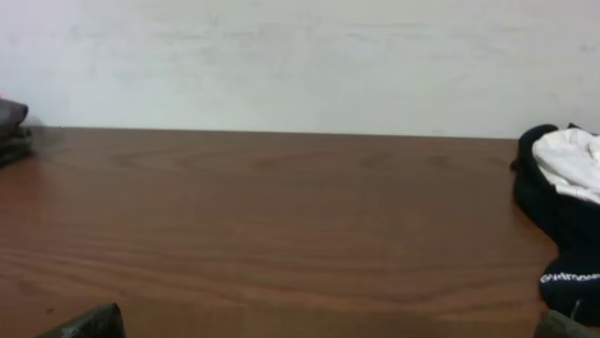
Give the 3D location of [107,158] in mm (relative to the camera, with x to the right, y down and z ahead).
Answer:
(-256, -13, 573)

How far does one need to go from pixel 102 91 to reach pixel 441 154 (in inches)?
20.08

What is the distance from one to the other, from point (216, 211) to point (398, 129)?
0.299m

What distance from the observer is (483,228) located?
39.8cm

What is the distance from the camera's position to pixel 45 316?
325mm

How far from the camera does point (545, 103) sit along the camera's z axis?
55.1 cm

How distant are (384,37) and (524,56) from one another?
0.601 feet

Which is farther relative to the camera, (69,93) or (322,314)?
(69,93)

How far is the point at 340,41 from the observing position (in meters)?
0.558

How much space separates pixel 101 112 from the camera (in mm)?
675

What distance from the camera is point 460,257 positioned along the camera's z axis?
363 mm

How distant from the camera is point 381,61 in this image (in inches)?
22.09

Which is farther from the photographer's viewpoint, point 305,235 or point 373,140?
point 373,140

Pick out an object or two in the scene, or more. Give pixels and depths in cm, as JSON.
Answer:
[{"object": "white wall", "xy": [332, 38], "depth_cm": 55.8}]

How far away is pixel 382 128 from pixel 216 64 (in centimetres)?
25.4

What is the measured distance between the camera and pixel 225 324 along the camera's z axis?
30.9 centimetres

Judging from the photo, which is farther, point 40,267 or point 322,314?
point 40,267

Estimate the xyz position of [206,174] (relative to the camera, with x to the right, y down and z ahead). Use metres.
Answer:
(-0.115, 0.007, 0.524)
